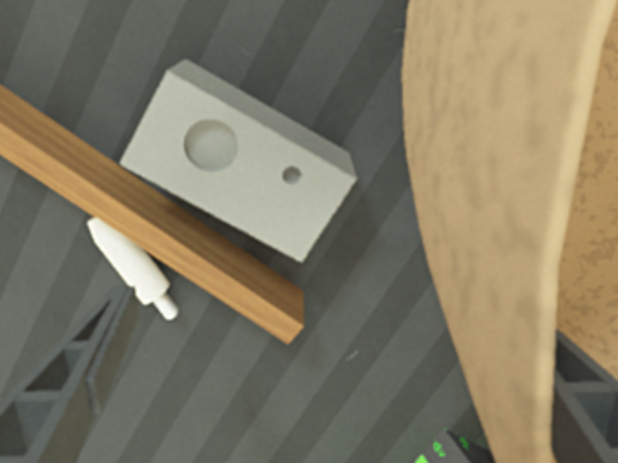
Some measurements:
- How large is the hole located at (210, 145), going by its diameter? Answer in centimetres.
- about 1.6 cm
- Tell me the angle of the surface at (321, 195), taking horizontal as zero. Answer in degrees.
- about 0 deg
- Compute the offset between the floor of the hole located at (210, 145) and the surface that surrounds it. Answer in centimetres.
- about 0.4 cm
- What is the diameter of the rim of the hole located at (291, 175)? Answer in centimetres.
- about 0.6 cm
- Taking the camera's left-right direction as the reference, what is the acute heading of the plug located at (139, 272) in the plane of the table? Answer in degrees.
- about 59 deg
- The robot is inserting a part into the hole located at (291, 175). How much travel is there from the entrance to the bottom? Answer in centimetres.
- about 0.3 cm
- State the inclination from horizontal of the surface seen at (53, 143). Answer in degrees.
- about 90 deg
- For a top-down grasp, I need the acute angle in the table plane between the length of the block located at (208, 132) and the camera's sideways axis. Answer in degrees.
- about 31 deg
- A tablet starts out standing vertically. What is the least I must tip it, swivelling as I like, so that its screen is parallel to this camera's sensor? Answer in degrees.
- about 67 deg
